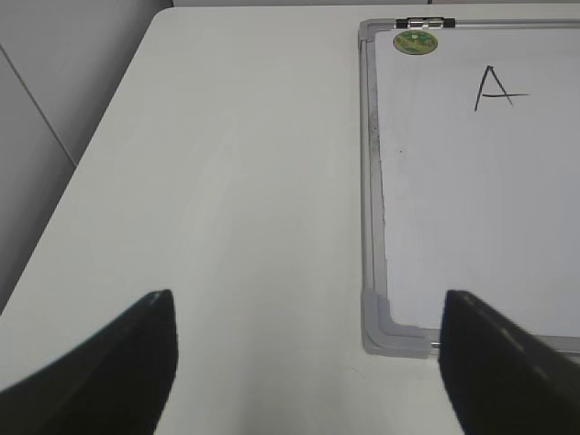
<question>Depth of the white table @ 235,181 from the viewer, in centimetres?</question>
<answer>About 42 cm</answer>
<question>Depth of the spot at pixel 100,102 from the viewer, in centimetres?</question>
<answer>About 55 cm</answer>
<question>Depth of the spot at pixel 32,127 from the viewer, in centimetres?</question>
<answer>About 43 cm</answer>
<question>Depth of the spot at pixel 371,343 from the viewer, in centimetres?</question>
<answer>About 32 cm</answer>
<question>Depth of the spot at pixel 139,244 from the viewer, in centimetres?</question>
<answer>About 37 cm</answer>
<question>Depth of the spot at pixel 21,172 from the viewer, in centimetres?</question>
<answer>About 42 cm</answer>
